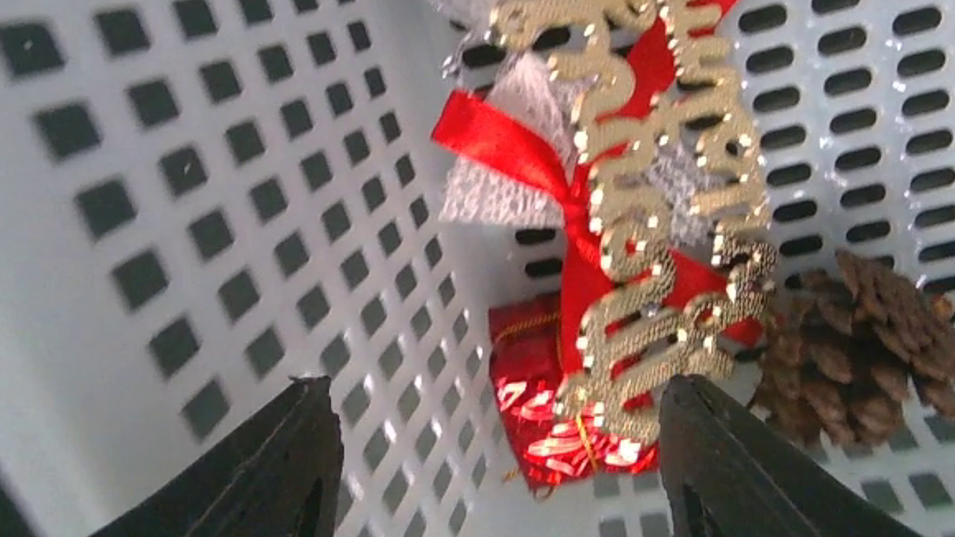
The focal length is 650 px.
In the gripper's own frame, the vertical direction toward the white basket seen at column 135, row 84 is up.
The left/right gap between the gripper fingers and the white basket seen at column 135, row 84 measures 0.051 meters left.
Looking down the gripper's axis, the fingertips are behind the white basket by 0.013 meters.
